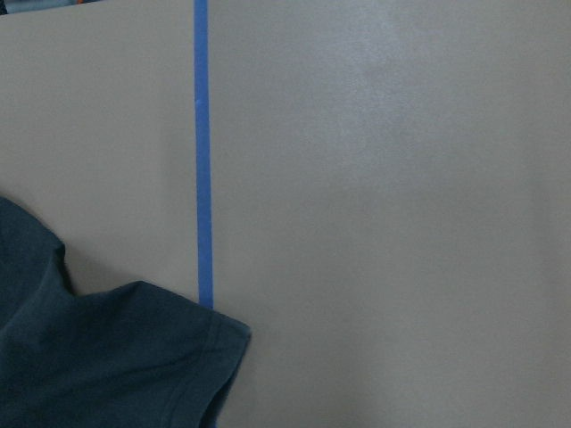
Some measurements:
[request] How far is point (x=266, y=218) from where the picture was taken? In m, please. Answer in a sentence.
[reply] From the viewpoint of this photo, point (x=266, y=218) is 0.268 meters away.
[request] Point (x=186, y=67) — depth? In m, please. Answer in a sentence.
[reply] Seen from the camera, point (x=186, y=67) lies at a depth of 0.287 meters.
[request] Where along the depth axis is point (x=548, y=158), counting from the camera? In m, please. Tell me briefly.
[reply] The z-distance from the camera to point (x=548, y=158) is 0.250 meters.
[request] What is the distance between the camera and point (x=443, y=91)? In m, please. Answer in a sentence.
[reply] From the look of it, point (x=443, y=91) is 0.262 meters from the camera.
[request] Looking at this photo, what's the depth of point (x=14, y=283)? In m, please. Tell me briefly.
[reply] Point (x=14, y=283) lies at roughly 0.276 meters from the camera.
